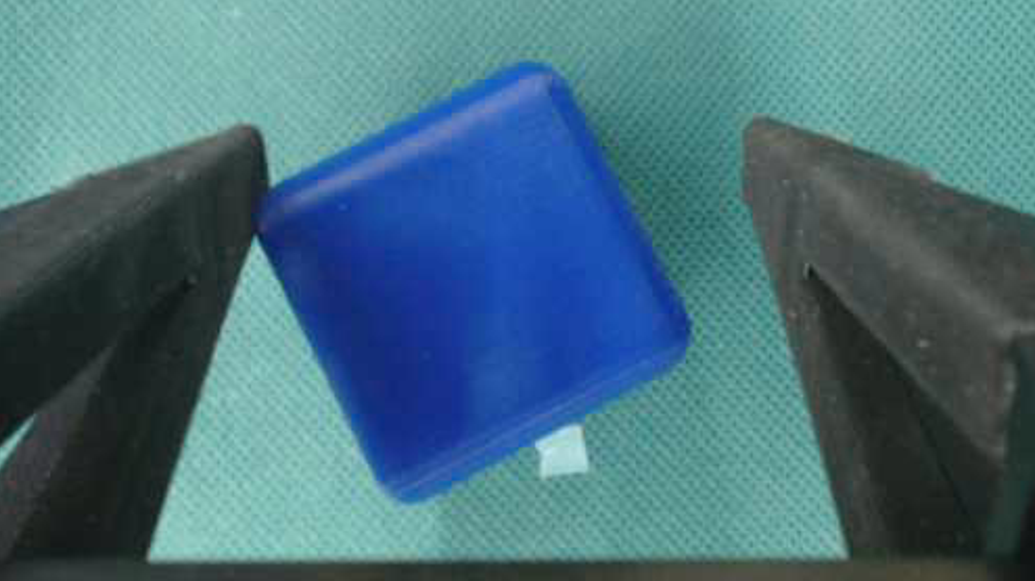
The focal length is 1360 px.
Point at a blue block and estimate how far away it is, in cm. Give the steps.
Position in the image: (465, 262)
Endpoints: (319, 358), (627, 202)
Span in the image = √((627 - 319)² + (358 - 202)²) = 345 px
Actual span ≈ 3.8 cm
Distance from the camera = focal length · actual span / span in the image = 1360 · 3.8 / 345 = 15.0 cm
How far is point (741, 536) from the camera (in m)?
0.186
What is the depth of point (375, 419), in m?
0.147
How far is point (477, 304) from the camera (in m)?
0.148
